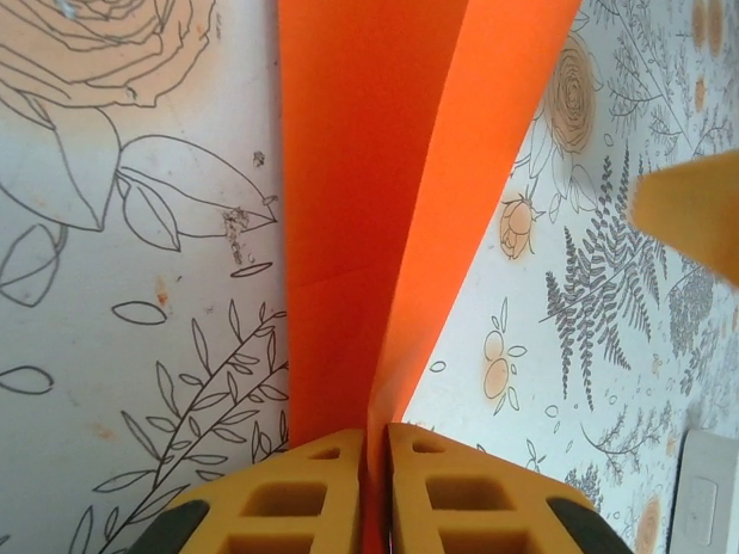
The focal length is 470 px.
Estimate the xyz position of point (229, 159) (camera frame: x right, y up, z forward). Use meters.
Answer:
(-0.023, 0.019, 0.076)

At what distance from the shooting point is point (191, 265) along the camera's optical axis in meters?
0.072

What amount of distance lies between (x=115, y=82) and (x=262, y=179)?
2.5cm

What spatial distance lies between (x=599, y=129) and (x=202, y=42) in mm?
155

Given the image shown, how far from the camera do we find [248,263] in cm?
7.9

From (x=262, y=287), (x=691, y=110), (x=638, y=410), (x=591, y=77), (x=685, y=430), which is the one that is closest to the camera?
(x=262, y=287)

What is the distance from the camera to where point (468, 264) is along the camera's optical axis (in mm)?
122

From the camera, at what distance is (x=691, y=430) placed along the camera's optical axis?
29.5 centimetres

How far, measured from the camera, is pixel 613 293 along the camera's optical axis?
19.6cm

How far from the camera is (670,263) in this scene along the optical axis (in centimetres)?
25.1

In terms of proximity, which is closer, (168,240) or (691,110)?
(168,240)

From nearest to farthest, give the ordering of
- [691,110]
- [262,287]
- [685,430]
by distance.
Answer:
[262,287] → [691,110] → [685,430]

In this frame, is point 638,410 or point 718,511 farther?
point 718,511

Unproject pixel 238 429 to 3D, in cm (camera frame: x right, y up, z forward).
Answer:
(-2.2, -2.6, 8.0)

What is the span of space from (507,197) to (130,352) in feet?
0.345

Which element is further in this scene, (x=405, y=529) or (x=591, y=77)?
(x=591, y=77)

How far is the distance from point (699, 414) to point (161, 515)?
1.212ft

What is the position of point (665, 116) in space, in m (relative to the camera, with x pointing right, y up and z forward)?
(0.147, 0.080, 0.231)

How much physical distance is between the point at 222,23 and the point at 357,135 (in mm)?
28

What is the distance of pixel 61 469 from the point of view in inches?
2.44

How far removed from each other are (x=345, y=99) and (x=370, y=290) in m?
0.035

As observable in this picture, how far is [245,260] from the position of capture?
79 millimetres

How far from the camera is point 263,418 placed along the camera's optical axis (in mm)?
83
